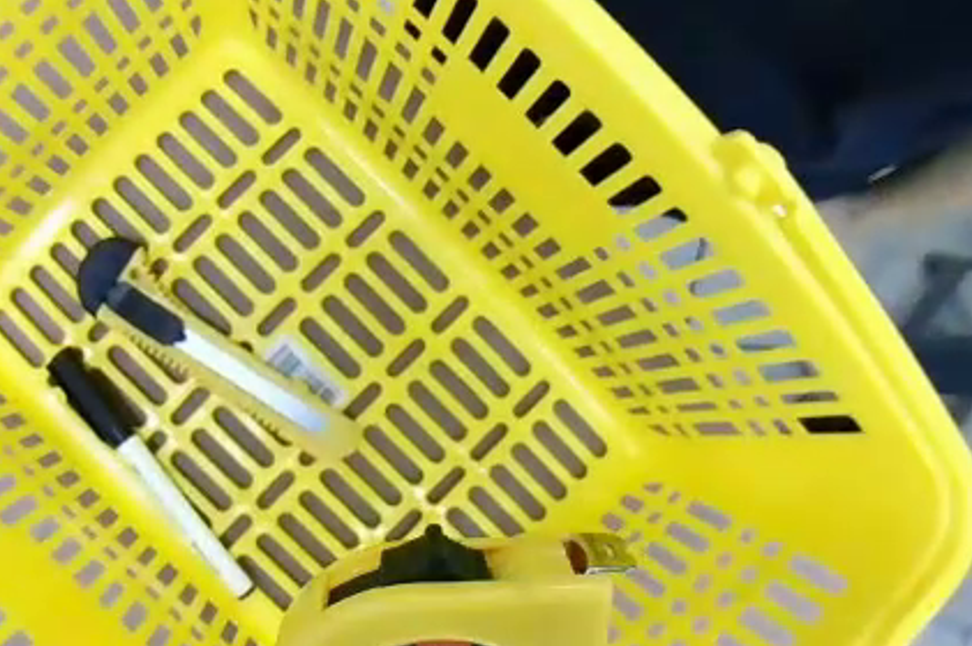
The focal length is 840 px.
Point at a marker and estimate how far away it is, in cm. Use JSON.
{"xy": [91, 395], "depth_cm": 34.5}
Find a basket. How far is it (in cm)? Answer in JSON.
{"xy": [393, 155], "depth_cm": 33.6}
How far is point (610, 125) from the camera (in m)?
0.209
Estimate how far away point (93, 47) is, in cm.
27.3
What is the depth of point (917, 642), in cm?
42.4
